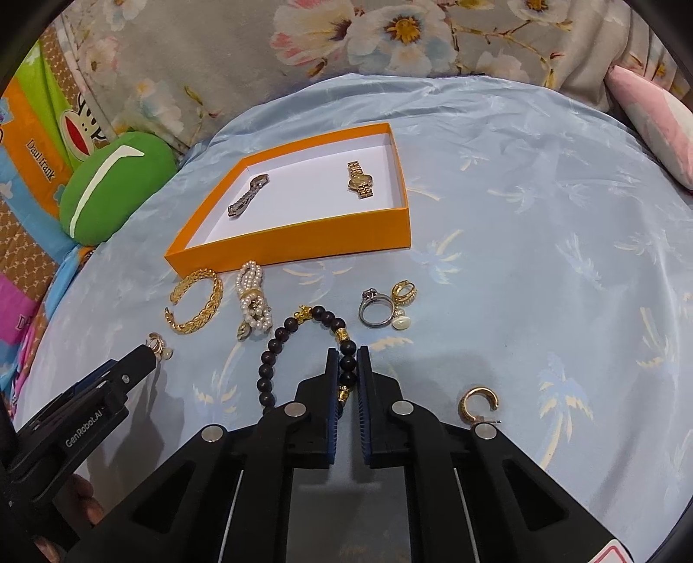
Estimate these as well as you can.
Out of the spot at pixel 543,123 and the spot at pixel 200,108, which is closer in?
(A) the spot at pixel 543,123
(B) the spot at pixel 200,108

A

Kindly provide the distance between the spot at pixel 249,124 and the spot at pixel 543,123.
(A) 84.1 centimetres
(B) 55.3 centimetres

B

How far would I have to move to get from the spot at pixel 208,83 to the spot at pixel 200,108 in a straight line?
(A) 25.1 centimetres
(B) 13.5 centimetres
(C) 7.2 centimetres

C

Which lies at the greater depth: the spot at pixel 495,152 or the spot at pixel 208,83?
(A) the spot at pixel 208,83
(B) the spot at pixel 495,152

A

